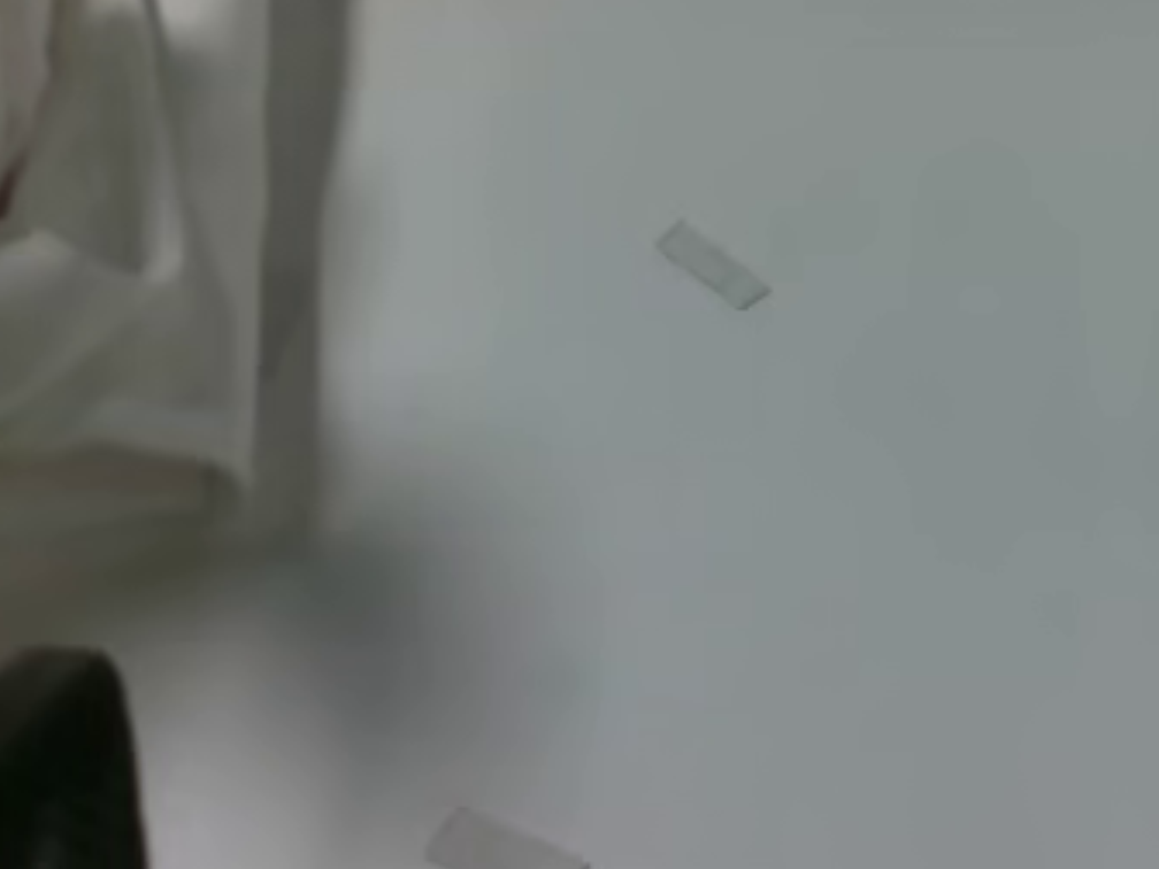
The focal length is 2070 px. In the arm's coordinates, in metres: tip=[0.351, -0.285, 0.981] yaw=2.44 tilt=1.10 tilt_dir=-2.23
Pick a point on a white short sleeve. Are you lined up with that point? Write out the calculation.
White short sleeve: at (36, 191)
Where the gripper would land if lowered vertically: below the image
Gap right in the image ≈ -0.167 m
Gap up in the image ≈ 0.206 m
Image right, in the arm's axes = (cos(yaw), sin(yaw)) = (cos(2.44), sin(2.44)) = (-0.764, 0.645)
Image up, in the arm's axes = (-sin(yaw), cos(yaw)) = (-0.645, -0.764)
Move = gap right × image right + gap up × image up = -0.167 × (-0.764, 0.645) + 0.206 × (-0.645, -0.764) = (-0.005, -0.265) m
New position = tip + move = (0.351, -0.285) + (-0.005, -0.265) = (0.346, -0.550) m
Distance to move = √((-0.005)² + (-0.265)²) = 0.265 m
Lined up (within 0.02 m)? 0.265 ≥ 0.02, so no
